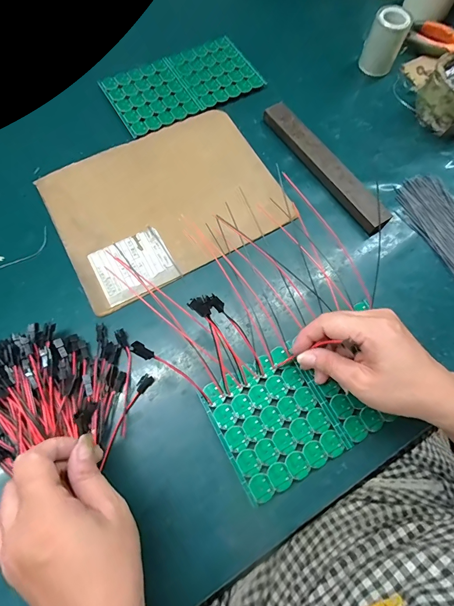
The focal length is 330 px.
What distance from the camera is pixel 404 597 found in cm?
20.2

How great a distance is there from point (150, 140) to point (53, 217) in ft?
0.51

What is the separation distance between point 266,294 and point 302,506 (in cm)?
20.0

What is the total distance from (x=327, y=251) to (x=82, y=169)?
31.0 centimetres

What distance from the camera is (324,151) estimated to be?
41.6cm

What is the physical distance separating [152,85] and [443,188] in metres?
0.41

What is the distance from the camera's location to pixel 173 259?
14.48 inches

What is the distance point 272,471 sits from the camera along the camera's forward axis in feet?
0.95

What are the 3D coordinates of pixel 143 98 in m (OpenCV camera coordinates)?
(-0.112, -0.277, 0.452)

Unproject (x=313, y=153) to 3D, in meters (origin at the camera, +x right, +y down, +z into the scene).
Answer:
(0.107, -0.184, 0.413)

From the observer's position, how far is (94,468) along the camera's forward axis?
0.797 ft

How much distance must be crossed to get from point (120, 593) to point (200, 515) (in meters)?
0.10

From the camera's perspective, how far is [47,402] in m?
0.29

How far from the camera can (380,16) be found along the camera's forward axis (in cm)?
44.9

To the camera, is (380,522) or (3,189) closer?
(380,522)

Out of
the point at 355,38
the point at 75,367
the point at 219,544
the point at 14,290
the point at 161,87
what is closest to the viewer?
the point at 219,544

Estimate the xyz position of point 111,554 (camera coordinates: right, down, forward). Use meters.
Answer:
(-0.071, 0.154, 0.205)

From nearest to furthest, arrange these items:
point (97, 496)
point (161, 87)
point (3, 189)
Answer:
1. point (97, 496)
2. point (3, 189)
3. point (161, 87)

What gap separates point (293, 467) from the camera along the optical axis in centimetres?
29.3

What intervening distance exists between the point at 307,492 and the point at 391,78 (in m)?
0.56

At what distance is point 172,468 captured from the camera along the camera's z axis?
29.9 cm

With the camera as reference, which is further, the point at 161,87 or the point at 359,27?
the point at 359,27

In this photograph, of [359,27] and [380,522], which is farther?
[359,27]
